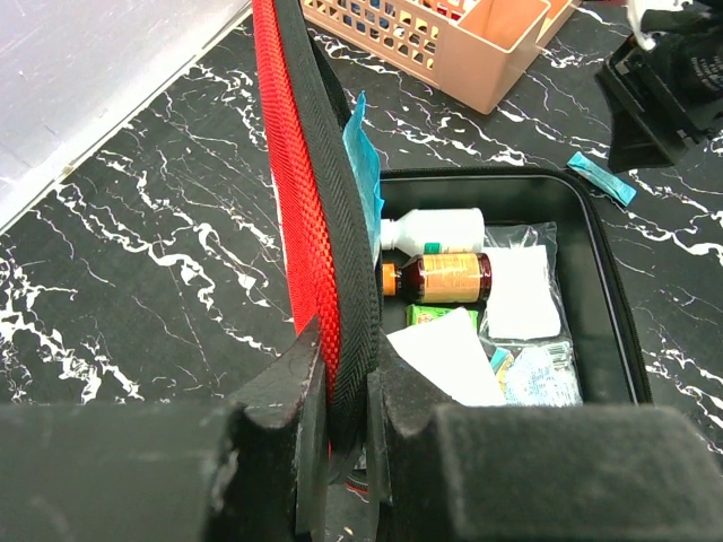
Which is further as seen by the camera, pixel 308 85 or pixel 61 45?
pixel 61 45

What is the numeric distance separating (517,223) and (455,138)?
0.131 meters

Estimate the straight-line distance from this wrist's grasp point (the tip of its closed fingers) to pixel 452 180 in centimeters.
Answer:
27.1

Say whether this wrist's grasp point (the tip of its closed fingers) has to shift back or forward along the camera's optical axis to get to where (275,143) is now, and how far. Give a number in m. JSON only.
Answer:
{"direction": "back", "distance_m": 0.031}

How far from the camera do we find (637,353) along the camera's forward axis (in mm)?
319

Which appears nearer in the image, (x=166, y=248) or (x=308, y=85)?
(x=308, y=85)

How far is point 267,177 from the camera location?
486 millimetres

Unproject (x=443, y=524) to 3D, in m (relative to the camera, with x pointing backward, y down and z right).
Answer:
(-0.039, 0.022, 0.008)

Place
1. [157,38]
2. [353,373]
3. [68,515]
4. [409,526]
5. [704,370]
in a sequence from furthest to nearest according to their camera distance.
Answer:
[157,38] → [704,370] → [353,373] → [409,526] → [68,515]

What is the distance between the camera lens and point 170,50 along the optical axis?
1.777ft

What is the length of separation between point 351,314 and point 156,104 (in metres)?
0.536

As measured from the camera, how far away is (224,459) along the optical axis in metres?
0.038

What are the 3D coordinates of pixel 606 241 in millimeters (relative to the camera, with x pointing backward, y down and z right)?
(-352, -26, 202)

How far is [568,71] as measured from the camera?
0.524m

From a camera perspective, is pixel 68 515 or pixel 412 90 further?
pixel 412 90

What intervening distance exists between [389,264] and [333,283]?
30.0cm

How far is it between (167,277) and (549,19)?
0.539 m

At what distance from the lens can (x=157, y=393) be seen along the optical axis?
1.331 ft

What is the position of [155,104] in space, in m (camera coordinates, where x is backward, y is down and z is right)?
(-0.531, -0.205, -0.239)

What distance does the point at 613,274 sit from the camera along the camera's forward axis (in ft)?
1.118

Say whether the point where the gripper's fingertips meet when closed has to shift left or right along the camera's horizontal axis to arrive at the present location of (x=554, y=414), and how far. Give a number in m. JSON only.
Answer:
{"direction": "right", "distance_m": 0.017}

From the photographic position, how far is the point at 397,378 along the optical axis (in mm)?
94

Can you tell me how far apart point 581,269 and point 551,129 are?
0.203m

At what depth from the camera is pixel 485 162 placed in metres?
0.483

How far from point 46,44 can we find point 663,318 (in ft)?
2.160

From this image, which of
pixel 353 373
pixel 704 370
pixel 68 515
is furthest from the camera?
pixel 704 370

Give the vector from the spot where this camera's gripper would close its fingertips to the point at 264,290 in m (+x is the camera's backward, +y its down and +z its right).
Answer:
(-0.289, -0.002, -0.086)
